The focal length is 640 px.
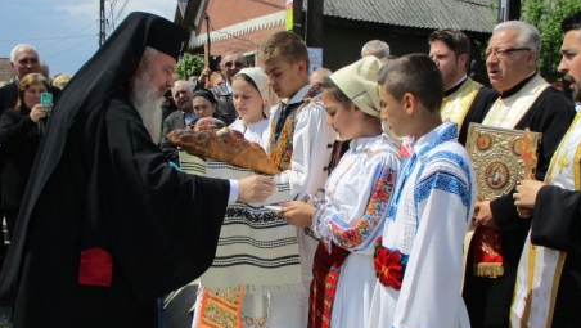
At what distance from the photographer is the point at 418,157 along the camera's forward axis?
7.85ft

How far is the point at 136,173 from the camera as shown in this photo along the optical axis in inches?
98.0

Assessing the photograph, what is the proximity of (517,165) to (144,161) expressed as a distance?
5.59 feet

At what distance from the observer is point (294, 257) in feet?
11.9

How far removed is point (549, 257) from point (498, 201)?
13.6 inches

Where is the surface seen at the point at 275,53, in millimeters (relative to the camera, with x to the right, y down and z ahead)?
(-89, -659, 3861)

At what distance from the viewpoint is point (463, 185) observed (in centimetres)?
225

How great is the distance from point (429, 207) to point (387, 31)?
52.5ft

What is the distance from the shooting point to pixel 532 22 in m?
16.1

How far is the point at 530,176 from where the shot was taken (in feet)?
9.67

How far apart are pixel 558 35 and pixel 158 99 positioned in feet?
46.2

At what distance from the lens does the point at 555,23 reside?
15.0 metres

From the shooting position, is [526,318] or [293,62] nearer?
[526,318]

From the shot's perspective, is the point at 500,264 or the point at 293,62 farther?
the point at 293,62

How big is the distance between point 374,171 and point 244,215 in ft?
3.43

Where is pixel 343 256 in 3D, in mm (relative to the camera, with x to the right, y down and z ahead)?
(247, 428, 2966)

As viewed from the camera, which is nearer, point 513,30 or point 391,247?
point 391,247

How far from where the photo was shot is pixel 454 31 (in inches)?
154

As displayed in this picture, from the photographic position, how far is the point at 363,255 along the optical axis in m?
2.87

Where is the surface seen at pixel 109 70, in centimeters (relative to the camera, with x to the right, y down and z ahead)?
(-74, -39, 265)

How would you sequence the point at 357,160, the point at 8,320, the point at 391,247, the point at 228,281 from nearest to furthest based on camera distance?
the point at 391,247
the point at 357,160
the point at 228,281
the point at 8,320

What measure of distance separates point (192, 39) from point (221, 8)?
2.95m

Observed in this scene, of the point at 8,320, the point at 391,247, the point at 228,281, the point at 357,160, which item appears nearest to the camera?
the point at 391,247
